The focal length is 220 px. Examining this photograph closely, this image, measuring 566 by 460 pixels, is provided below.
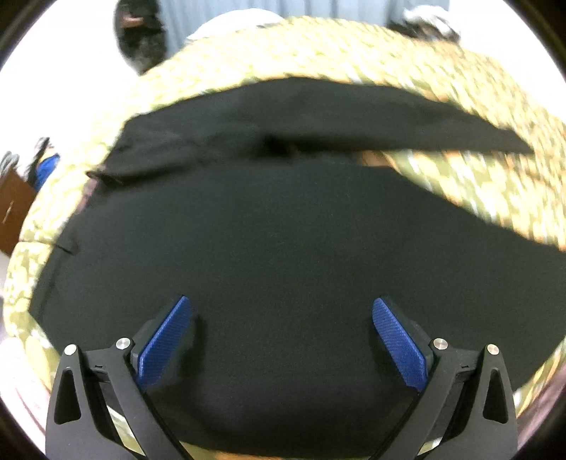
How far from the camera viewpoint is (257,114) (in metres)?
0.23

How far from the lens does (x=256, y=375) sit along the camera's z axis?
0.10 m

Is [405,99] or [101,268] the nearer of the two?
[101,268]

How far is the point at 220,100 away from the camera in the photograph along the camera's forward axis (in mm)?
263

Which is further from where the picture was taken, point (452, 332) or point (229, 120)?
point (229, 120)

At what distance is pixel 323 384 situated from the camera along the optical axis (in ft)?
0.32

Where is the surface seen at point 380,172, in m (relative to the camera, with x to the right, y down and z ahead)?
(0.087, -0.054, 0.170)

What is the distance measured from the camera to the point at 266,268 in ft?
0.44

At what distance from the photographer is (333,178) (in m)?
0.17

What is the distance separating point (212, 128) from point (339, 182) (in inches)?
5.93

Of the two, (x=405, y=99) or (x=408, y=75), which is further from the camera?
(x=408, y=75)

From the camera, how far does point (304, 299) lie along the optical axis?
124 mm

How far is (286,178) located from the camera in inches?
6.61

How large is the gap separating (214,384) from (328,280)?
9.2 centimetres

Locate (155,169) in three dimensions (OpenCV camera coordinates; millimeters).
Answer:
(-126, -66, 189)

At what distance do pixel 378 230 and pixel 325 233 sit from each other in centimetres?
3.9

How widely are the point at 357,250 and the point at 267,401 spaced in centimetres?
10.7

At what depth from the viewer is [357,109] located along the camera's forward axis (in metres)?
0.23

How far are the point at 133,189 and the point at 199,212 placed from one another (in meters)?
0.10

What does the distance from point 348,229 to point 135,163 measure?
229 mm

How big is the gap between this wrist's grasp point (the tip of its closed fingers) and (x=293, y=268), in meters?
0.02

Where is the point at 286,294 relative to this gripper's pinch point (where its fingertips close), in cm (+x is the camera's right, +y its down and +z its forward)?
(0.4, 0.1, -0.5)

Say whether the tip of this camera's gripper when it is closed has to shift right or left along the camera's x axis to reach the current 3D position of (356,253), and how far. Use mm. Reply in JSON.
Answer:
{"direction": "right", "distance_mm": 50}

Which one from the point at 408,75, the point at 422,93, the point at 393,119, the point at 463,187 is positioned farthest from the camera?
the point at 408,75

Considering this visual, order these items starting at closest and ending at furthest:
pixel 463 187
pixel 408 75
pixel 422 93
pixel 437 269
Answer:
pixel 437 269 < pixel 463 187 < pixel 422 93 < pixel 408 75

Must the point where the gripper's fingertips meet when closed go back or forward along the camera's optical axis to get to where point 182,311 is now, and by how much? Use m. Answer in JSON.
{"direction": "back", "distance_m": 0.035}

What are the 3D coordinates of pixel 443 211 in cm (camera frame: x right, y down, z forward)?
(14.0, -2.0, 14.9)
